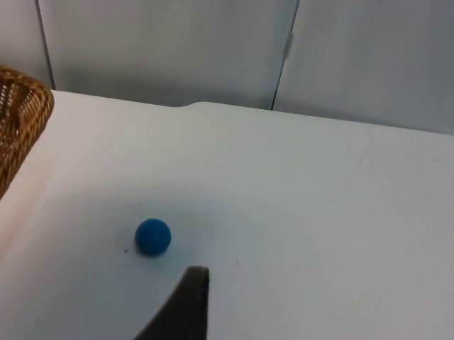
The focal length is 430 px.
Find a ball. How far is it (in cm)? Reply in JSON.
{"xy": [152, 237], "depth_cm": 51.1}
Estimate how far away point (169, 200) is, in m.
0.601
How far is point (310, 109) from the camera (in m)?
0.822
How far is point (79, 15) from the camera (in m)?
0.703
